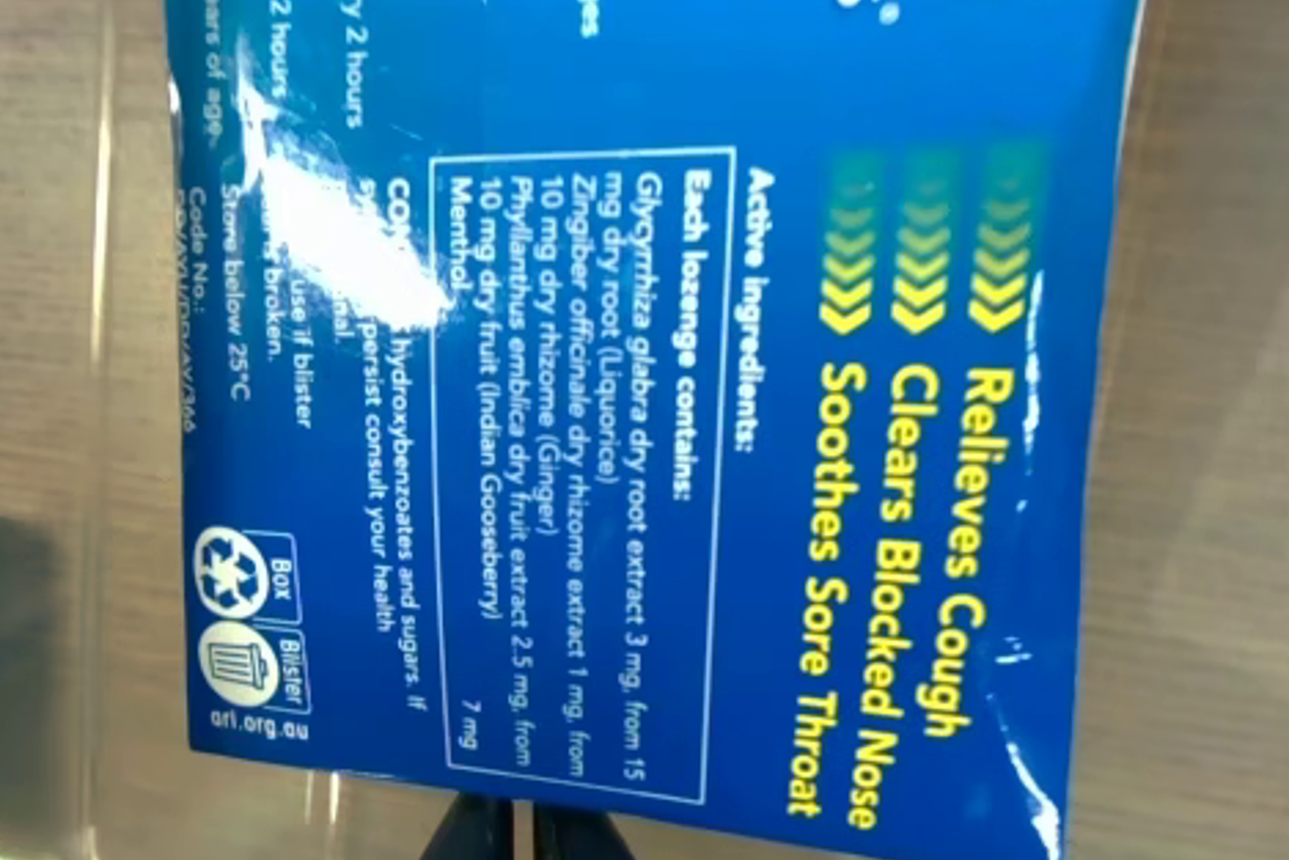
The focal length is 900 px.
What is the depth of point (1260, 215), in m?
0.13
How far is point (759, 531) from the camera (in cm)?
6.8
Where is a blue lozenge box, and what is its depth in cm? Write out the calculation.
Pixel: (647, 251)
Endpoints: (185, 436), (1086, 436)
Apparent size = 1086 - 185 = 901 px
Actual size: about 7.2 cm
Distance = focal length * actual size / apparent size = 900 * 7.2 / 901 = 7.2 cm
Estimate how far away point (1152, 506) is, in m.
0.14
